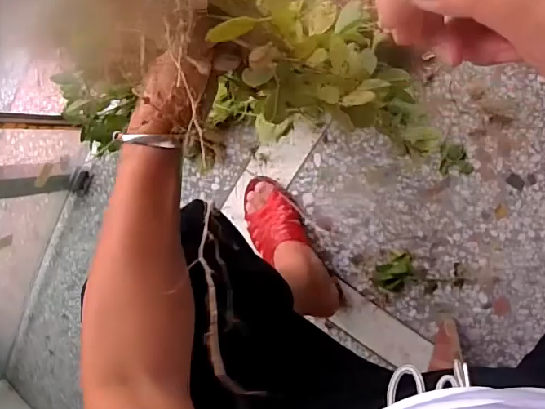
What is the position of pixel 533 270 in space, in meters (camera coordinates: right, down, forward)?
(0.389, 0.106, 0.680)

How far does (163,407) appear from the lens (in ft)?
1.024

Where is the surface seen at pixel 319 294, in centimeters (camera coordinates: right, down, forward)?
(6.2, 12.2, 66.8)

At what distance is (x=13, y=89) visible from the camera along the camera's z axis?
95.2cm

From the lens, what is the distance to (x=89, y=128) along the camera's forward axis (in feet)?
2.428

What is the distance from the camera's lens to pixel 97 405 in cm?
30.9

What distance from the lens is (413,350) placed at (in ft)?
2.444

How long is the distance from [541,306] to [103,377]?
25.24 inches

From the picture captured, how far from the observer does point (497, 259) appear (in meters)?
0.697

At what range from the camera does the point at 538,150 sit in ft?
2.158

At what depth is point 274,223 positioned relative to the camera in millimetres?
745

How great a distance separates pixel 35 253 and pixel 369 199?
27.40 inches

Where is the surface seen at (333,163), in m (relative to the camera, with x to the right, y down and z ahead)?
(0.092, -0.062, 0.756)

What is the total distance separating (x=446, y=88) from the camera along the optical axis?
690 millimetres
